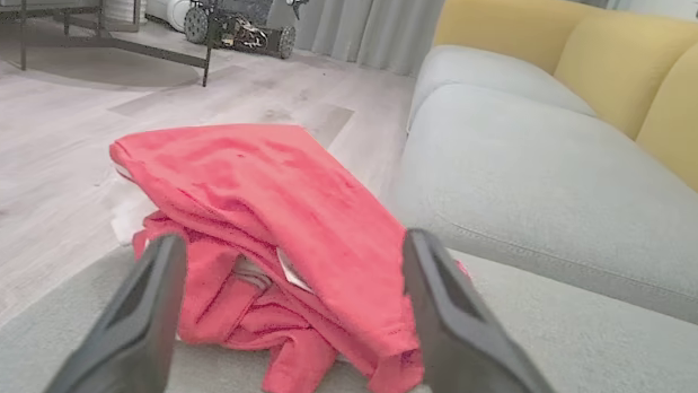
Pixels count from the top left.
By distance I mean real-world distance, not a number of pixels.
distance from the spot at 150,282 to the spot at 440,138? -> 1.02m
Depth reading at the spot at 694,256? -> 0.76m
In this image, which is closer: the spot at 440,138 or the spot at 150,282? -> The spot at 150,282
From the camera, how far is the spot at 653,119? -> 1.58m
Say the depth of the spot at 139,36. -> 3.00m
